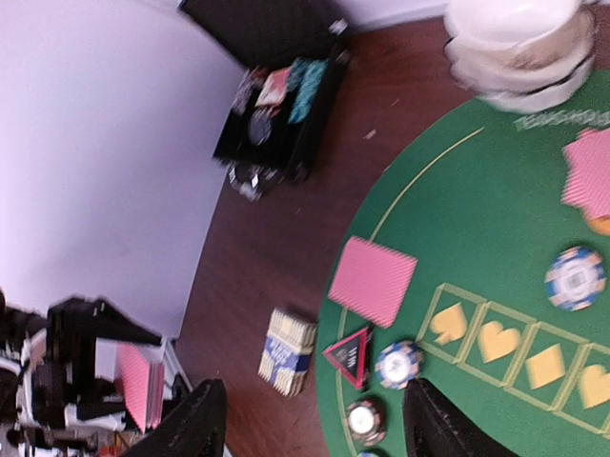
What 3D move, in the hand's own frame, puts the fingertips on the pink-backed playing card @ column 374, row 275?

You'd move 6.2 cm to the right, 8.5 cm down and 20.7 cm forward.

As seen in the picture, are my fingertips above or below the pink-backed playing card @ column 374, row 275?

In the picture, the fingertips are below the pink-backed playing card @ column 374, row 275.

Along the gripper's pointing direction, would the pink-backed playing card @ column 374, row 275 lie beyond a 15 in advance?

No

